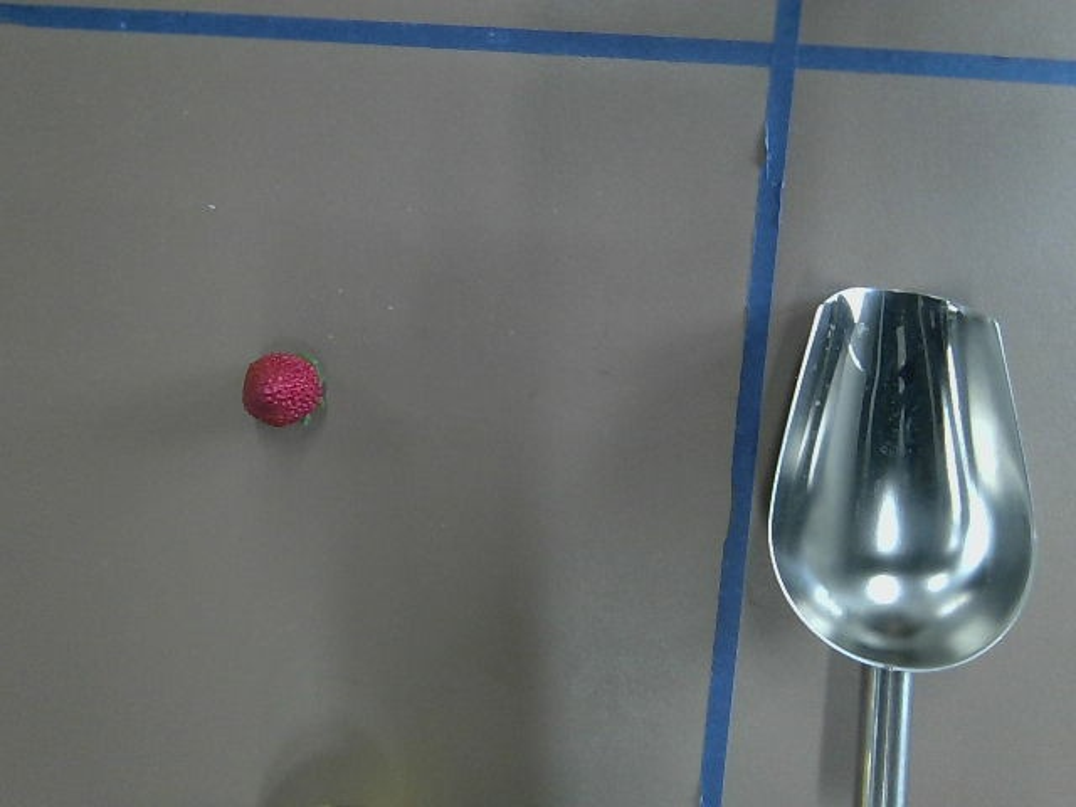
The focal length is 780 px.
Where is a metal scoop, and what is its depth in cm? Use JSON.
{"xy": [901, 537], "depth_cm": 30.6}
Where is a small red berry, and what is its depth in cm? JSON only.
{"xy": [281, 385], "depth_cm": 32.2}
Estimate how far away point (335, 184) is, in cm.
33.7
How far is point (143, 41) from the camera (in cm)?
34.0
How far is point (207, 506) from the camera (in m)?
0.347
